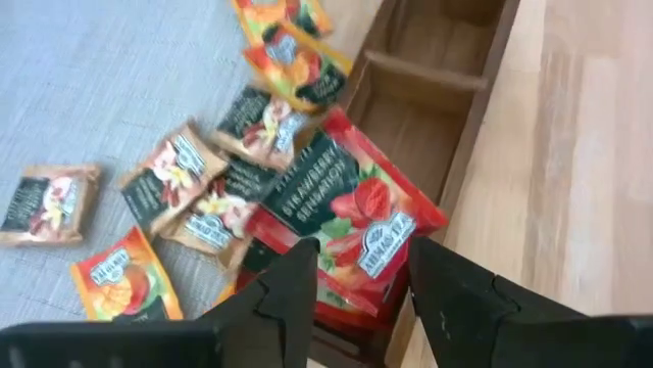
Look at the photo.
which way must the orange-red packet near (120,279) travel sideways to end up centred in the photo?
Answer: Right
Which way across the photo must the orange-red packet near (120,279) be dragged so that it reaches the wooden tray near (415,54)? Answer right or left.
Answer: Right
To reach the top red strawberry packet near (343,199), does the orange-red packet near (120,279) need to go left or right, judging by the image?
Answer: Right
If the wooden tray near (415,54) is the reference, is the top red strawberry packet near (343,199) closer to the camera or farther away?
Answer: Closer
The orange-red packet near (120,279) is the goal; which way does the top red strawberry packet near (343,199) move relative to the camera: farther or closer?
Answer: Farther
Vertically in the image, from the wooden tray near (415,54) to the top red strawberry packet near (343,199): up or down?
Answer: Down
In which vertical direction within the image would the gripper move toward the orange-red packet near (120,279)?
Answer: Down
